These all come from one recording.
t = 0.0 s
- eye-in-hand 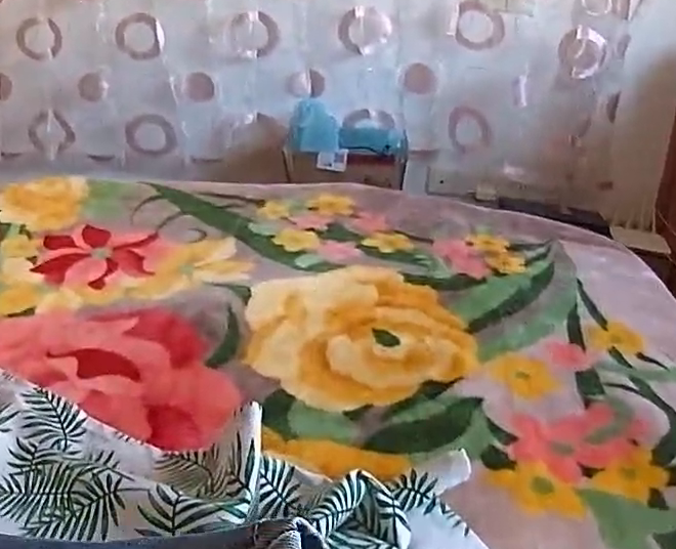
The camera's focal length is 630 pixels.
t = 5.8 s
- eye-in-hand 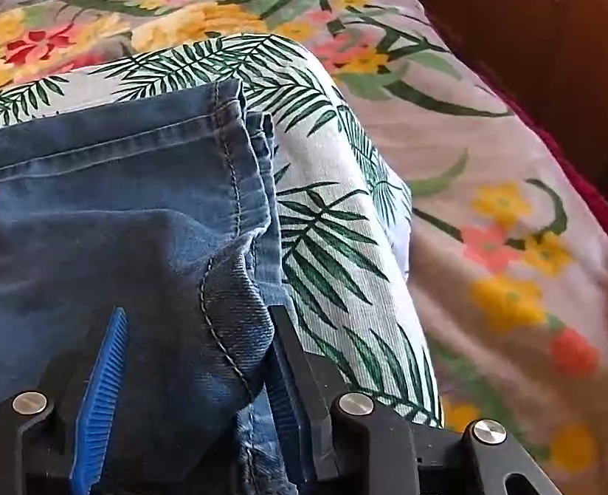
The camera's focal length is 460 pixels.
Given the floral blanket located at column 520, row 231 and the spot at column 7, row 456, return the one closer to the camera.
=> Looks like the spot at column 7, row 456.
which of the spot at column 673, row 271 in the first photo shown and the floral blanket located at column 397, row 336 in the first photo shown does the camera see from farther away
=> The spot at column 673, row 271 in the first photo shown is further away.
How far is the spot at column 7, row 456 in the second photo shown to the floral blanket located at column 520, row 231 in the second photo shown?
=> It's about 2 ft.
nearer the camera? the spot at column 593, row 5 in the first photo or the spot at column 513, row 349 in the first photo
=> The spot at column 513, row 349 in the first photo is nearer.
